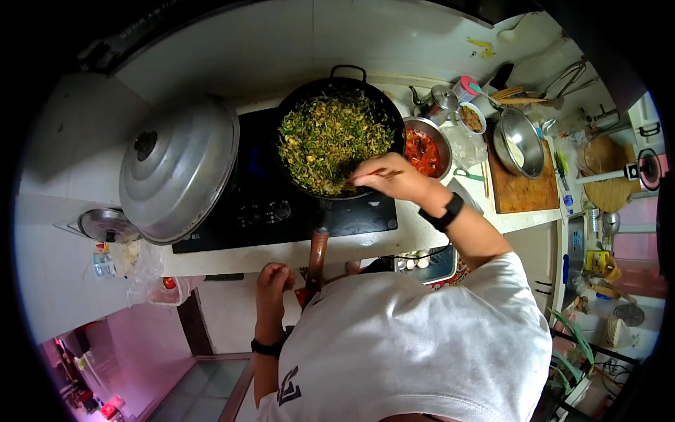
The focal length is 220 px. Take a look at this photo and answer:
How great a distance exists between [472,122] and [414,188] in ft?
1.786

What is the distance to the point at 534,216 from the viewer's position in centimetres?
70.0

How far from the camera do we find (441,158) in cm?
62.2

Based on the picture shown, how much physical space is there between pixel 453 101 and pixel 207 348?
208.6 centimetres

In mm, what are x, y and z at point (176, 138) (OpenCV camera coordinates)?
(-325, -170, 298)

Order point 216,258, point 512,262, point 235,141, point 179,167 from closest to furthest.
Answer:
1. point 512,262
2. point 179,167
3. point 235,141
4. point 216,258

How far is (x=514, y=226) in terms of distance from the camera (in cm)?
68.8

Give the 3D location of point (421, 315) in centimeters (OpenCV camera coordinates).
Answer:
(8.6, 9.9, 21.7)

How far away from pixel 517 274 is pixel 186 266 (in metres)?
0.863

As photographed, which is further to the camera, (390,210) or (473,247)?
(390,210)

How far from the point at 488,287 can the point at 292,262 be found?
1.658 feet

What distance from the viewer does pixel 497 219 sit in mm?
680

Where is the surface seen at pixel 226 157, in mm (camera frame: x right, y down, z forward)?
(-235, -137, 371)

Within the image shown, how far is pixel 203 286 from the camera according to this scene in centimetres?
137.6

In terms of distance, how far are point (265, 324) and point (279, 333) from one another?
0.042 meters

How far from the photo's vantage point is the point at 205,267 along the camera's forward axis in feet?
1.936

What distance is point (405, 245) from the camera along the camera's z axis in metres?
0.642

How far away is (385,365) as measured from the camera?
0.180 metres

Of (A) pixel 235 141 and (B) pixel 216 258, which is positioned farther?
(B) pixel 216 258

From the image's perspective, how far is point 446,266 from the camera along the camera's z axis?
0.754 m

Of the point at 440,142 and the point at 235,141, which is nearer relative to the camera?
the point at 235,141

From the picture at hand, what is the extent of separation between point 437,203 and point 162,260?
0.830 meters

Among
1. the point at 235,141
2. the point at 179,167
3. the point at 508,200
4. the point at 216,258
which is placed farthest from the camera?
the point at 508,200
